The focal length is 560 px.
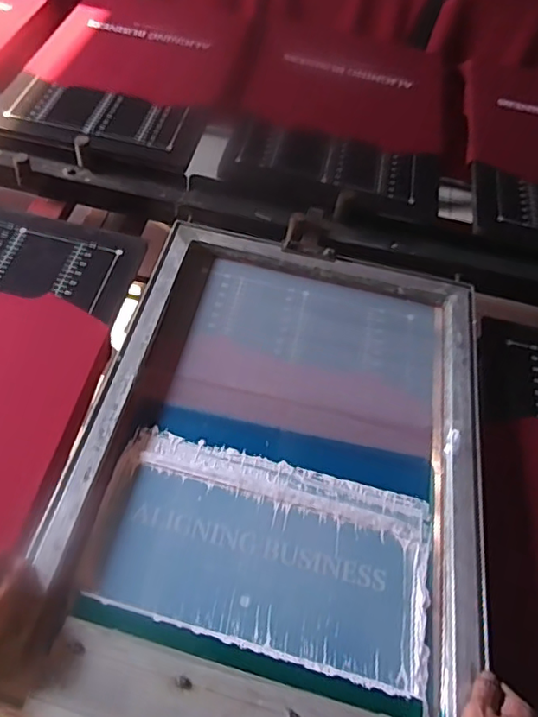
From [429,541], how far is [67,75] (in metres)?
1.06

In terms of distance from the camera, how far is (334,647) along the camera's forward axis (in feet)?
1.91

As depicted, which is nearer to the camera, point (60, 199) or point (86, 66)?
point (60, 199)

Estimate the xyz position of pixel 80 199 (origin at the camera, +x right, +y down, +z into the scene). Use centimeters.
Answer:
(-32.1, -27.0, 92.1)

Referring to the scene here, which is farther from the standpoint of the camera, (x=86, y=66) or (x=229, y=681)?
(x=86, y=66)

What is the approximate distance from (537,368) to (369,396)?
25.8 cm

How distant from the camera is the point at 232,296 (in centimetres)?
83.2

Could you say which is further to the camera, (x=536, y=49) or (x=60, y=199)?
(x=536, y=49)

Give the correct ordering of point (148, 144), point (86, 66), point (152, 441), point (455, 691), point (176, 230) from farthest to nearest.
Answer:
point (86, 66), point (148, 144), point (176, 230), point (152, 441), point (455, 691)

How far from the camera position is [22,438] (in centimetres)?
78.7

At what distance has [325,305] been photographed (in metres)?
0.84

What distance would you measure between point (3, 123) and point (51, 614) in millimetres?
856

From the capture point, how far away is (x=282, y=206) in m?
0.94

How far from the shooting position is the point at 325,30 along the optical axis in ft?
5.26

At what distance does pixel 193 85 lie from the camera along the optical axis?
1.17 m

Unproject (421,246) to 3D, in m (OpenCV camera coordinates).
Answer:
(0.249, -0.186, 0.954)

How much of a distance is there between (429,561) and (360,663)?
0.14 metres

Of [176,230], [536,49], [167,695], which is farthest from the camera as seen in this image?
[536,49]

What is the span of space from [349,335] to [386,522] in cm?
26.8

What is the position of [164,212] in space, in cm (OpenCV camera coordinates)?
(-18.0, -25.0, 94.0)

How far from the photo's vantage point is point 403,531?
662mm

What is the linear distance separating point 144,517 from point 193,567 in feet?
0.25

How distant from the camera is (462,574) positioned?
24.28 inches
